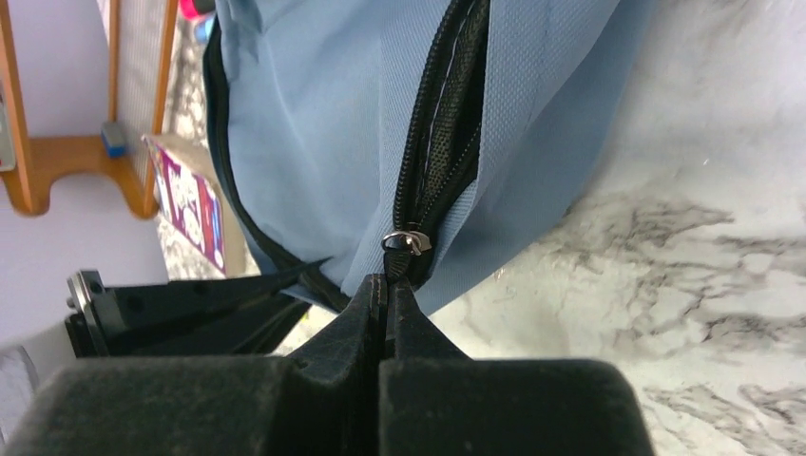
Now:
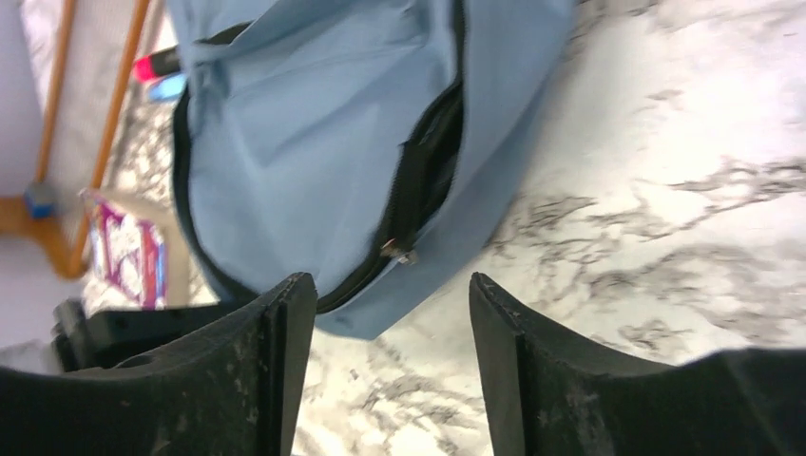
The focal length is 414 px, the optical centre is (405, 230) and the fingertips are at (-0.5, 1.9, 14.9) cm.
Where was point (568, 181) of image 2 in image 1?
[696, 186]
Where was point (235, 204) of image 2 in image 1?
[273, 157]
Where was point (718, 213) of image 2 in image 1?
out of view
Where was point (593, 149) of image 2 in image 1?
[745, 144]
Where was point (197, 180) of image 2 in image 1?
[235, 132]
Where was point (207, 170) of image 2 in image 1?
[245, 119]
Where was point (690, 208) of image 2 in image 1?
out of view
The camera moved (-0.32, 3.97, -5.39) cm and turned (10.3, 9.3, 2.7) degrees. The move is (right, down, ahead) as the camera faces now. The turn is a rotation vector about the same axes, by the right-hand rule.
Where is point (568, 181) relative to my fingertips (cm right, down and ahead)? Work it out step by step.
Same point in image 1: (696, 186)
Lens distortion: small
With the camera's turn undone = (696, 186) rotated by (-10.3, -9.3, -2.7) degrees = (604, 250)
Parallax in y = 250 - 181 = 69 px
Pixels from centre = 250 - 230 = 20 px
Depth = (focal length * move down - pixels from centre * move ahead) / parallax = (414 * 3.97 - 20 * (-5.39)) / 69 = (1643.58 - (-107.8)) / 69 = 1751.38 / 69 = 25.4 cm
Right of the camera = (x - centre x) * depth / focal length = (568 - 405) * 25.4 / 414 = 10.0 cm
Down from the camera = (y - centre y) * depth / focal length = (181 - 230) * 25.4 / 414 = -3.0 cm
From the fingertips = (right, down, depth) - fingertips = (10.0, -3.0, 25.4) - (-0.5, 1.9, 14.9) = (10.5, -4.9, 10.5) cm
Between the fingers? no
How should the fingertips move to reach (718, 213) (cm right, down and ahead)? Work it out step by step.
Same point in image 1: out of view, so can't triangulate
Estimated depth ≈ 21.5 cm
Right of the camera ≈ 16.5 cm
Down from the camera ≈ -0.9 cm
From the fingertips = (right, down, depth) - fingertips = (16.5, -0.9, 21.5) - (-0.5, 1.9, 14.9) = (17.0, -2.8, 6.6) cm
Between the fingers? no
